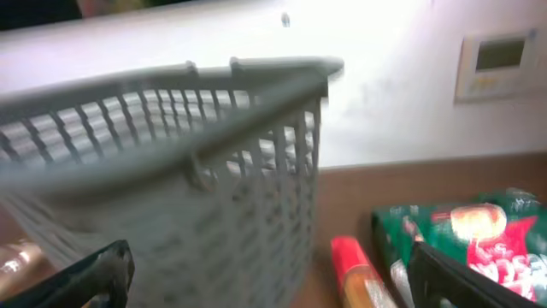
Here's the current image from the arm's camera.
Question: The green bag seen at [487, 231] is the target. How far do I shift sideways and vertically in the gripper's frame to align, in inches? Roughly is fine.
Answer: Right: 10 inches and down: 6 inches.

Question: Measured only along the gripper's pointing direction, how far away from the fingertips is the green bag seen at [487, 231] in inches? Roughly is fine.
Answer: 7 inches.

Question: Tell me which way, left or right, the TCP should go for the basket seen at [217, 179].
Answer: Left.

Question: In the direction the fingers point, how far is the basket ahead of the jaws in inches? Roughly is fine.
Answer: 3 inches.

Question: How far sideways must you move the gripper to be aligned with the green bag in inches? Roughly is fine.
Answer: Right: 10 inches.

